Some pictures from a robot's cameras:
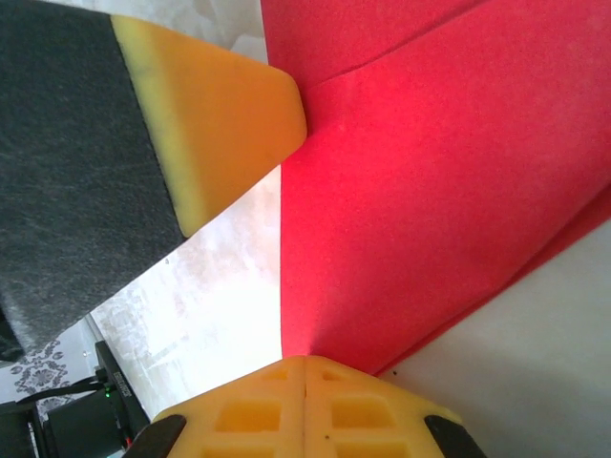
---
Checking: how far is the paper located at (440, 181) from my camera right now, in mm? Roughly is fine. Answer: From the lens, the paper located at (440, 181) is about 66 millimetres away.
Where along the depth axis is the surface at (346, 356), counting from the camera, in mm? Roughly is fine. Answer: The surface at (346, 356) has a depth from the camera of 94 millimetres.
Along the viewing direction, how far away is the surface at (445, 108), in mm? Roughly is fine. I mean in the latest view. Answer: From where the picture was taken, the surface at (445, 108) is about 62 millimetres away.
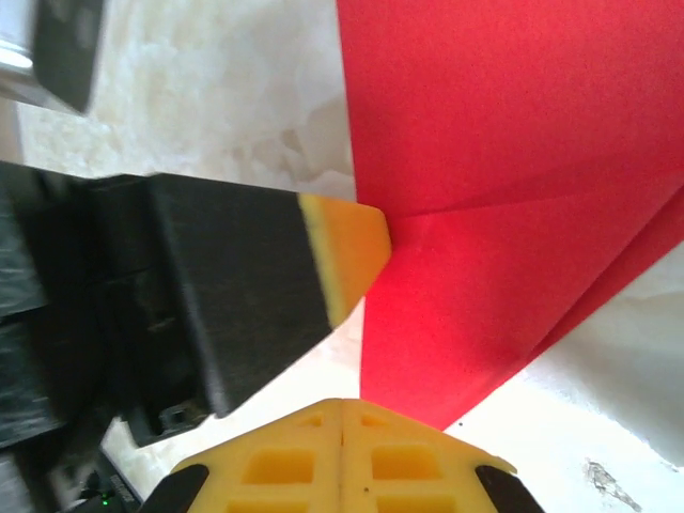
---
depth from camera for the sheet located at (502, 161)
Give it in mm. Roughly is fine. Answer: The sheet located at (502, 161) sits 106 millimetres from the camera.
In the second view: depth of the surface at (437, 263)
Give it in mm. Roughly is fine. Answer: In camera coordinates, the surface at (437, 263) has a depth of 123 millimetres.
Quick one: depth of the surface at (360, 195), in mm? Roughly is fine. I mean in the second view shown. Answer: The surface at (360, 195) has a depth from the camera of 139 millimetres.
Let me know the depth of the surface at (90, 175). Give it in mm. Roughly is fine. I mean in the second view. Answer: The depth of the surface at (90, 175) is 320 millimetres.
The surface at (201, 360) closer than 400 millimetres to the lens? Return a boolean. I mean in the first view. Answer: true
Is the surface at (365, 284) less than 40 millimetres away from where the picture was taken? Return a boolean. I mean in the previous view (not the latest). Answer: false
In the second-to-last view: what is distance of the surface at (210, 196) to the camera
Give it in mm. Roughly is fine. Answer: The distance from the camera to the surface at (210, 196) is 61 millimetres.
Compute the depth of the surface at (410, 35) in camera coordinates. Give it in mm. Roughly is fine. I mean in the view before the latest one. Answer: The distance between the lens and the surface at (410, 35) is 64 millimetres.
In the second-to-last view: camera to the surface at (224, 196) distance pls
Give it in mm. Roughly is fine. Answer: From the lens, the surface at (224, 196) is about 64 millimetres away.
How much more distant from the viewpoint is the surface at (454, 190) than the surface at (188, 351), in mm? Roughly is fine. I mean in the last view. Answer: The offset in depth of the surface at (454, 190) relative to the surface at (188, 351) is 27 millimetres.
